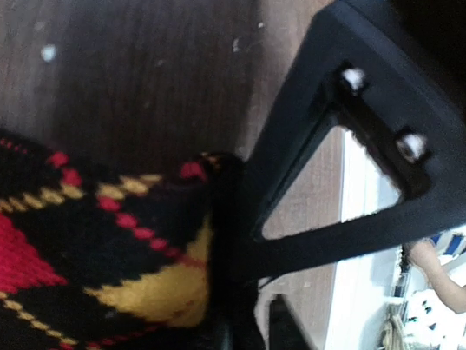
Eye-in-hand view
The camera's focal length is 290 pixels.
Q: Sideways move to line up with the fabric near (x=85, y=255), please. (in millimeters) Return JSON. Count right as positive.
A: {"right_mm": -32}
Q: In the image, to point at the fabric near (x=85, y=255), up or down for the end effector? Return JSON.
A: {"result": "up"}
